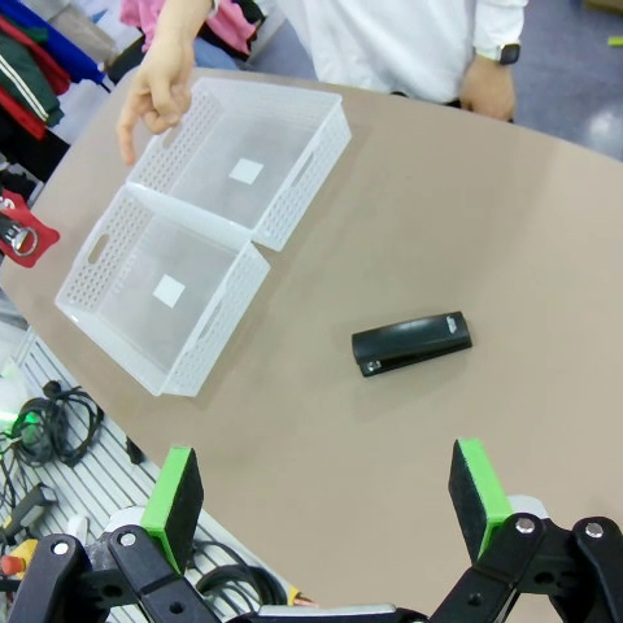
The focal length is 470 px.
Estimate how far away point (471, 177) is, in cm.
52.3
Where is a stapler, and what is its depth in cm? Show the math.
Location: (412, 343)
Edges: (354, 357), (466, 325)
Size in the image = √((466 - 354)² + (357 - 325)²) = 116 px
True size ≈ 11.4 cm
Distance from the camera = focal length · true size / size in the image = 470 · 11.4 / 116 = 46.2 cm
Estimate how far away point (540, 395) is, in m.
0.421
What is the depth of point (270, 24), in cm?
236.1
